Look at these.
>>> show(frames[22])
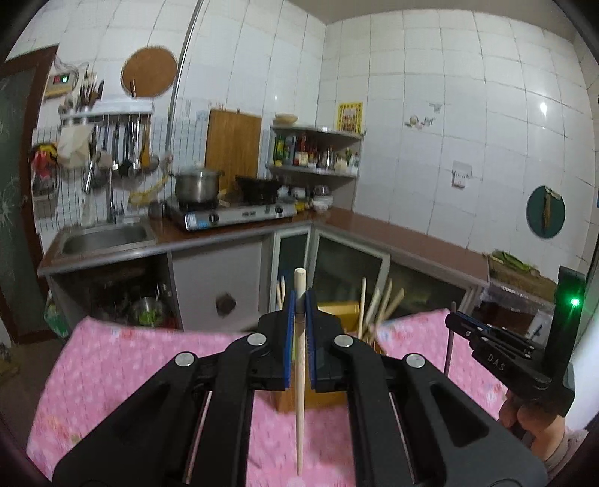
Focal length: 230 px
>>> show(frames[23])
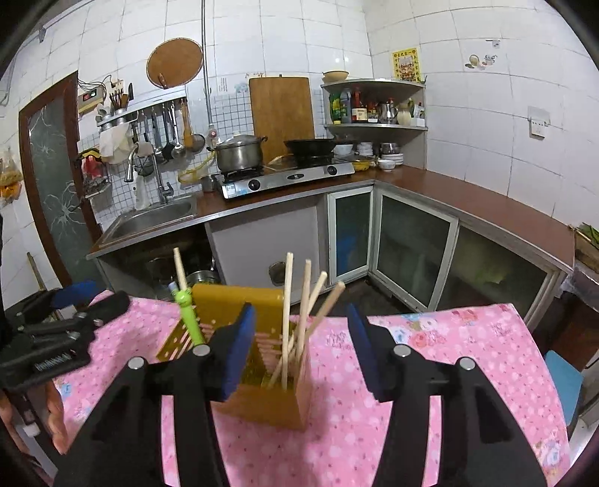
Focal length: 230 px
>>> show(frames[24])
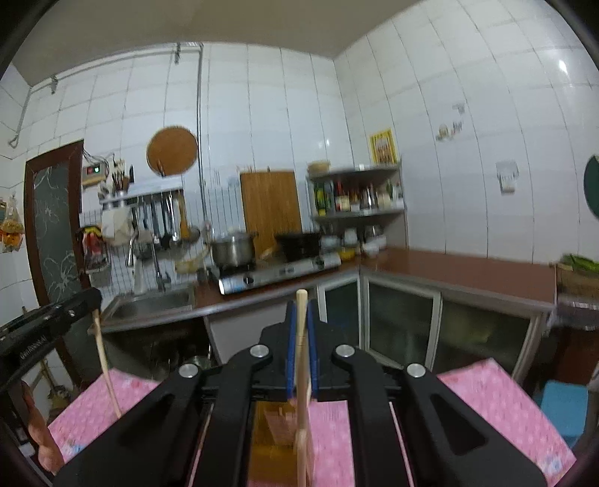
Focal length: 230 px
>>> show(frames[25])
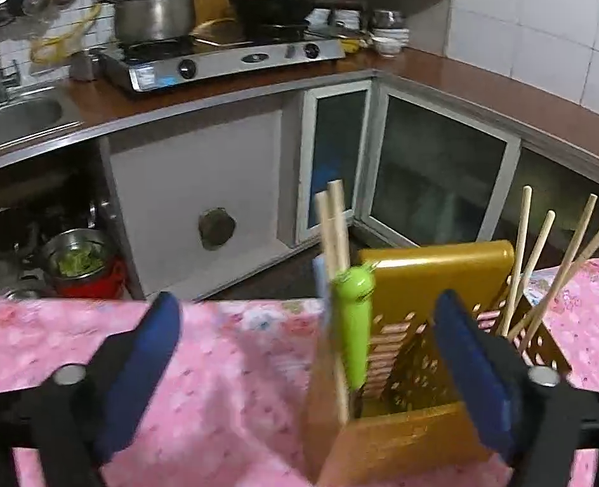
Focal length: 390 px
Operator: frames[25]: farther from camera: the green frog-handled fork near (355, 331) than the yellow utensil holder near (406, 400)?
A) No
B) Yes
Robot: A) No
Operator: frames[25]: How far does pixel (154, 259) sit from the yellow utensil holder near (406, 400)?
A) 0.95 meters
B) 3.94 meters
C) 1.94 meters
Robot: A) 0.95 meters
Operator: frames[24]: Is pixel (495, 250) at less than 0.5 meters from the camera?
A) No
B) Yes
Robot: A) No
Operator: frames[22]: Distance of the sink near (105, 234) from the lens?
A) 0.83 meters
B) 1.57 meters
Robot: A) 0.83 meters
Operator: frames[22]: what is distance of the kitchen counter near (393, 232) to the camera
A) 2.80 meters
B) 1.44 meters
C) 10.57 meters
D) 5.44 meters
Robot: B) 1.44 meters
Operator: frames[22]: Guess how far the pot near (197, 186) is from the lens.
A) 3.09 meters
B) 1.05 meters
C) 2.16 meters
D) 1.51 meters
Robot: B) 1.05 meters
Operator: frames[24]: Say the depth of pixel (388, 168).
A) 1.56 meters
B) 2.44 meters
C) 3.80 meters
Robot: A) 1.56 meters
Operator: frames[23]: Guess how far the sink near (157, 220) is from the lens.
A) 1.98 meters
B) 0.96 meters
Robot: B) 0.96 meters
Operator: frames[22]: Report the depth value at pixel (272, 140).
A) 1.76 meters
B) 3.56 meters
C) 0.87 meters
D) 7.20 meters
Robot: A) 1.76 meters
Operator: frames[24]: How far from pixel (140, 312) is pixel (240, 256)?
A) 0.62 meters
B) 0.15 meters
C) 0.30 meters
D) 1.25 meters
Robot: A) 0.62 meters
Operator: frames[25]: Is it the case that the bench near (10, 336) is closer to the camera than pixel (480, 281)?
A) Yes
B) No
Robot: B) No
